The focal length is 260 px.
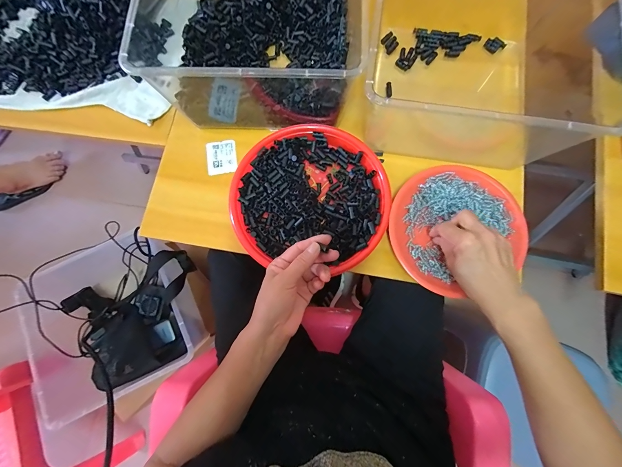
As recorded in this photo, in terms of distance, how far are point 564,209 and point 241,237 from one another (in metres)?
0.815

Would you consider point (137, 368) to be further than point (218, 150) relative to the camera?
Yes

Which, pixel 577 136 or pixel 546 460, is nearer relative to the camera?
pixel 546 460

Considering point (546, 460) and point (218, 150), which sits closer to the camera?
point (546, 460)

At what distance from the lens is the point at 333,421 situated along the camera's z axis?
32.3 cm

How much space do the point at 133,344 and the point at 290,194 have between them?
1.712ft

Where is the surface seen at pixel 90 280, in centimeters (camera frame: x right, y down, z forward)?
(-57.9, 12.4, 69.2)

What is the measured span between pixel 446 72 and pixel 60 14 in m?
0.682

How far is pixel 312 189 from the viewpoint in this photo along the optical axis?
1.391 feet

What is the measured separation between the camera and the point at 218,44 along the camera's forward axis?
440 mm

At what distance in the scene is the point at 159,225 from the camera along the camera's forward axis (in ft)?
1.411

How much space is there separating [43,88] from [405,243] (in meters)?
0.688

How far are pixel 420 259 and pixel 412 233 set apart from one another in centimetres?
4.1

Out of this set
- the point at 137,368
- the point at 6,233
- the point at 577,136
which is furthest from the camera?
the point at 6,233

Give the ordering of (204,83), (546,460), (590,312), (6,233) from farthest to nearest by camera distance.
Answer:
(6,233)
(590,312)
(204,83)
(546,460)

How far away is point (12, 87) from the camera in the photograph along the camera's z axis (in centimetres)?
48.4

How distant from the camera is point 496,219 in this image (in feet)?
1.295

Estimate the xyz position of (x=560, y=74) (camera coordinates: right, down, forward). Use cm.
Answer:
(43.9, -28.1, 46.5)

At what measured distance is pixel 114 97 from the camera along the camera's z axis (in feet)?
1.563

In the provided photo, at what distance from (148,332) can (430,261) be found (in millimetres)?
626

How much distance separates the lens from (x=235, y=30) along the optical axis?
1.488 feet

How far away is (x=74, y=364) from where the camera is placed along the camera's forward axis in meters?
0.614

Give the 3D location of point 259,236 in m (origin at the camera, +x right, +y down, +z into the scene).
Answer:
(-0.079, 0.005, 0.404)
